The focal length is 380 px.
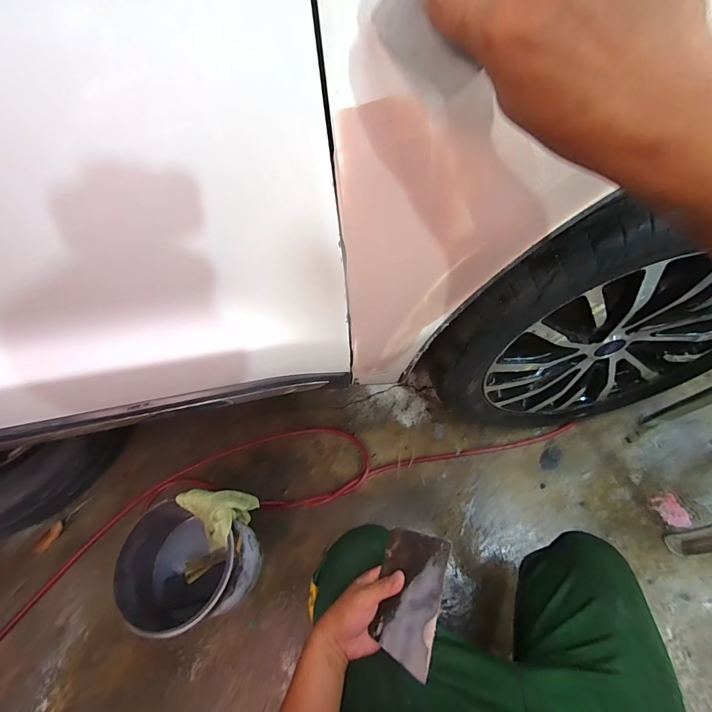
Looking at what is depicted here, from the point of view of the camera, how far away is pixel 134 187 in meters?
0.32

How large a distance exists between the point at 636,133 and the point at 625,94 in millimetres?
18

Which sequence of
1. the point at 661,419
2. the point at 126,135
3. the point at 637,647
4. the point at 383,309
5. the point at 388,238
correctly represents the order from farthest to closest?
1. the point at 661,419
2. the point at 637,647
3. the point at 383,309
4. the point at 388,238
5. the point at 126,135

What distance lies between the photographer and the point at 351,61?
0.910 feet

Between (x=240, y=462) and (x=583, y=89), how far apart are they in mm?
1046

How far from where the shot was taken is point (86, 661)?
863 millimetres

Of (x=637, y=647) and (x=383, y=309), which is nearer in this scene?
(x=383, y=309)

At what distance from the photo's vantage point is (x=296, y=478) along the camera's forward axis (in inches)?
40.08

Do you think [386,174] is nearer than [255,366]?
Yes

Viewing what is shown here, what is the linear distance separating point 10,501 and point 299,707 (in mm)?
995

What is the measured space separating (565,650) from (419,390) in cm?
66.4

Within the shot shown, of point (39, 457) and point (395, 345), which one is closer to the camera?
point (395, 345)

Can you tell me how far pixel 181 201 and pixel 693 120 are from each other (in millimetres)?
352

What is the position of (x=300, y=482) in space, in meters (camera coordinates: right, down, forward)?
(-0.149, 0.340, 1.012)

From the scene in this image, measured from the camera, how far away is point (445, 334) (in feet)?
2.14

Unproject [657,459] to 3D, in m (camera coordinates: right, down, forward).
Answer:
(0.761, 0.262, 0.950)

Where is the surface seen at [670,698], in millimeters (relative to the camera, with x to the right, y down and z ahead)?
(403, 440, 483)

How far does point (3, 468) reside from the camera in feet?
3.20

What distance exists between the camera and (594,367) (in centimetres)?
78.6

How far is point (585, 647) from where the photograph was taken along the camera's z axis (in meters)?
0.50

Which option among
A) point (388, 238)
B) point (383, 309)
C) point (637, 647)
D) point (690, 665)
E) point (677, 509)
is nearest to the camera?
point (388, 238)

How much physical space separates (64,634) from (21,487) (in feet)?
1.26

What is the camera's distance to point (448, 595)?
835 millimetres
